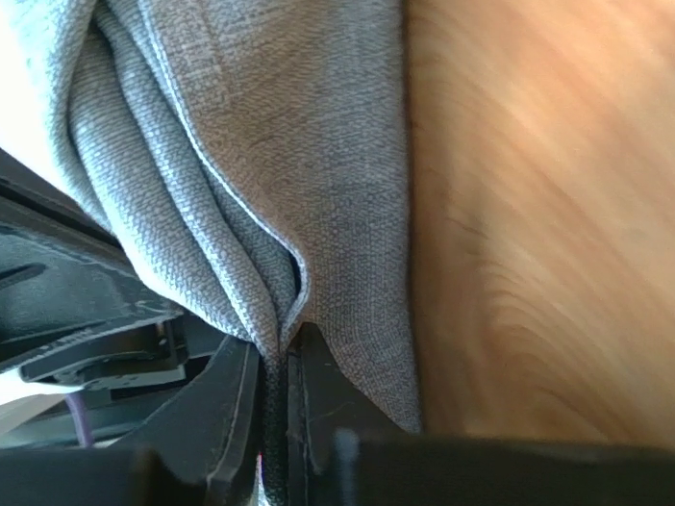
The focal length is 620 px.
How much distance separates the camera from the cloth located at x=205, y=28 (mm)? Return JSON.
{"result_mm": 114}

Which way is the cloth located at x=205, y=28 from the fingertips, left or right, and how far (mm)? Return JSON. Use signs: + is right.
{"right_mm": -12}

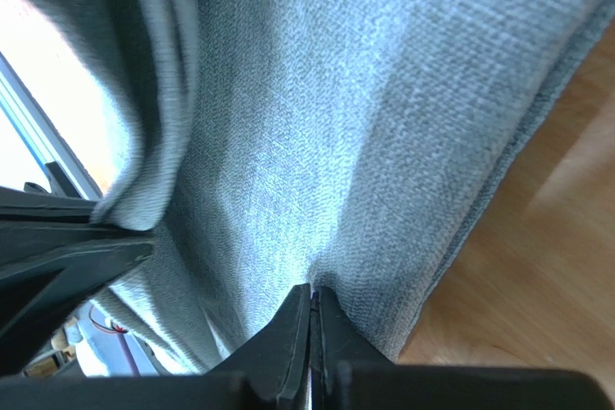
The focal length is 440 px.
How much distance separates the camera from the cloth located at x=330, y=120 (mm)? Return JSON.
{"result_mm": 109}

Which way is the cloth located at x=330, y=120 from the fingertips, left or right, and how far (mm)? Return JSON. Positive means right.
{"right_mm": 5}

